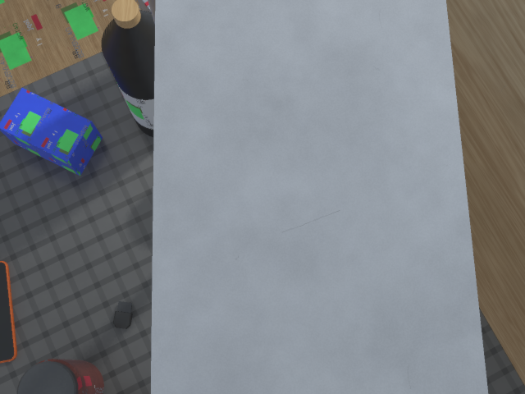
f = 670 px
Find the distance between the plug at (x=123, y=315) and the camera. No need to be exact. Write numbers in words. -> thirty-eight inches
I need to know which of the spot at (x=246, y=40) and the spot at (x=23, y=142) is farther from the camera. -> the spot at (x=23, y=142)
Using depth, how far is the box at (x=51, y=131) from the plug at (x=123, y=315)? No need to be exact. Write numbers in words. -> eleven inches
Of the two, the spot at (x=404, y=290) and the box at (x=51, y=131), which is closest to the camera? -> the spot at (x=404, y=290)
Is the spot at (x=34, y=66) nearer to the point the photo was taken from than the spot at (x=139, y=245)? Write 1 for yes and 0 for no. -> 0
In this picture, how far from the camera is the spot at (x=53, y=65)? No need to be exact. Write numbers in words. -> seventy-nine inches
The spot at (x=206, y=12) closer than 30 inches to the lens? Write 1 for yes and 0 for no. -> 1
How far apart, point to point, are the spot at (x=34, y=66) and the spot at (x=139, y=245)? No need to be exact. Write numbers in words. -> forty-eight inches
